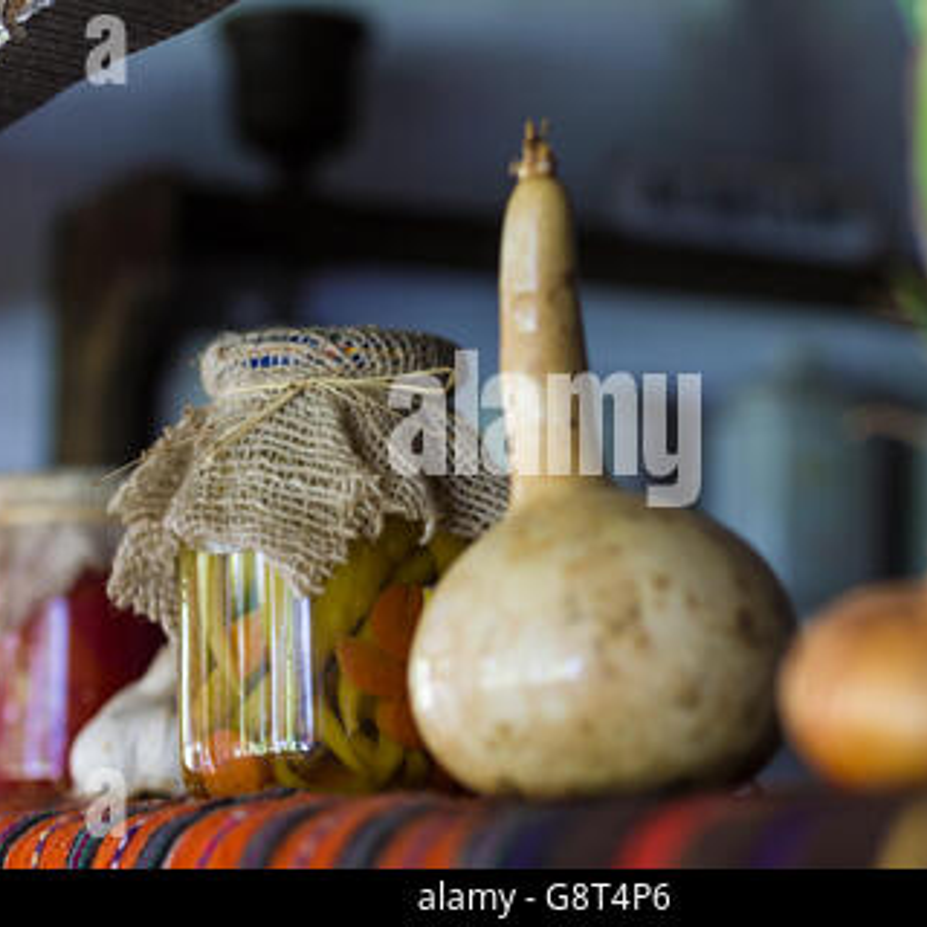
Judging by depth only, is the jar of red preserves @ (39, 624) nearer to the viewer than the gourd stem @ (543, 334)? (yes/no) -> no
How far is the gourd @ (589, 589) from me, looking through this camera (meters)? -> 0.689
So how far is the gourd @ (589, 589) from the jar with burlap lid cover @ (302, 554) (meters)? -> 0.152
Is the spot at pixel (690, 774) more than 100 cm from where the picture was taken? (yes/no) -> no
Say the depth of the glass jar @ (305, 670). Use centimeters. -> 83.0
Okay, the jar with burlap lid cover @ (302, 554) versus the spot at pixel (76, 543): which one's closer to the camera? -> jar with burlap lid cover @ (302, 554)
